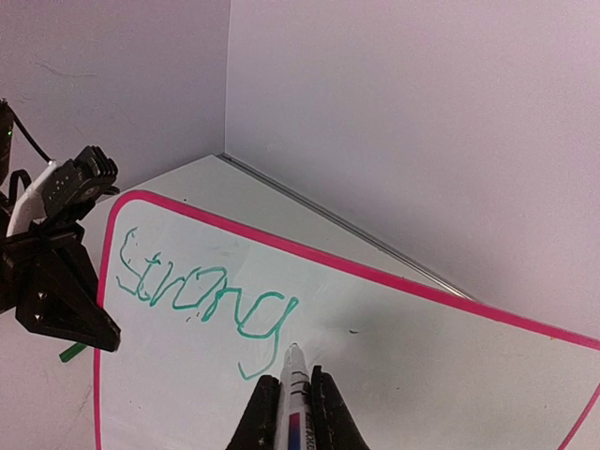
[request] Along the viewing direction, how far away is the short green stroke located at (175, 285)?
[reply] 19.2 centimetres
[request] hand lined up w/ the whiteboard located at (209, 295) to within 4 centimetres?
[reply] no
[request] How far ahead of the fingertips is the whiteboard located at (209, 295), measured along the gripper's pointing direction?
[reply] 8.8 centimetres
[request] How big is the sideways gap from the hand to the short green stroke located at (175, 285), and which way?
[reply] left 7.6 centimetres
[request] What side-to-side motion aligns the claw with the marker located at (294, 433)?
[reply] left 0.2 centimetres
